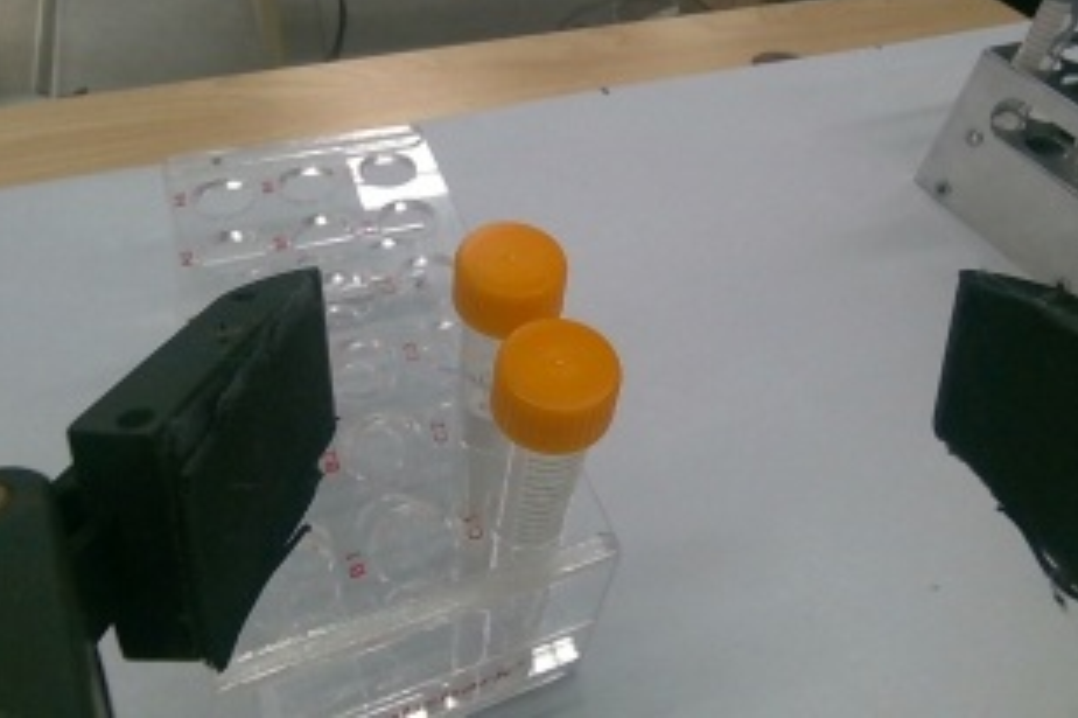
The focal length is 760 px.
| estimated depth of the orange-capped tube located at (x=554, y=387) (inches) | 5 |
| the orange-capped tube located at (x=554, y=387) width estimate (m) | 0.02 |
